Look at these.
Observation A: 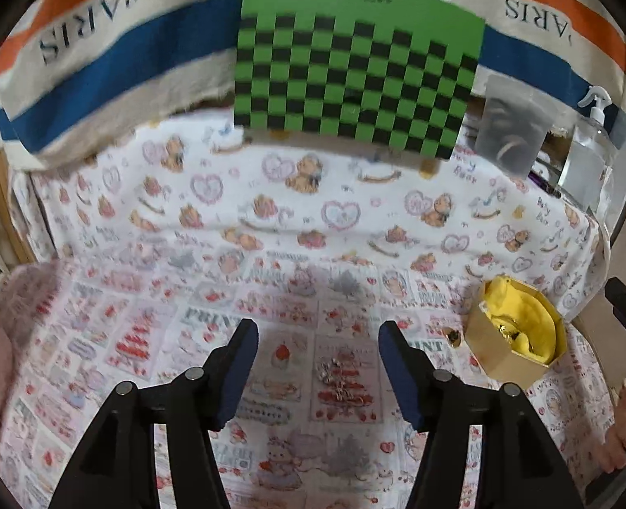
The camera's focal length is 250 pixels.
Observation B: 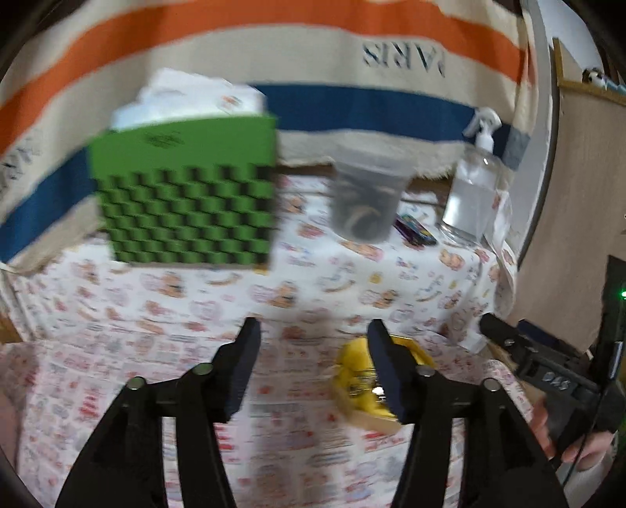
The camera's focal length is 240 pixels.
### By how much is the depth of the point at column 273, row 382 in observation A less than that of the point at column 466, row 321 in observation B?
20.6 centimeters

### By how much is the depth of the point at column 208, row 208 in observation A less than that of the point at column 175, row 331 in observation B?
4.2 centimeters

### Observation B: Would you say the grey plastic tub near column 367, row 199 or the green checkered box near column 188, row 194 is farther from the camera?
The grey plastic tub

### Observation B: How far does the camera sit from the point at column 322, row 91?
23.3 centimeters

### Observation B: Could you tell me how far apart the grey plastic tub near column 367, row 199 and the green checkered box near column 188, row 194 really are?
17.6 centimeters

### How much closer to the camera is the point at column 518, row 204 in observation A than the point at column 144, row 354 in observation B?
4.4 centimeters

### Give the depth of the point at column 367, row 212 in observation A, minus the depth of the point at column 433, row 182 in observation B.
-12.9 centimeters

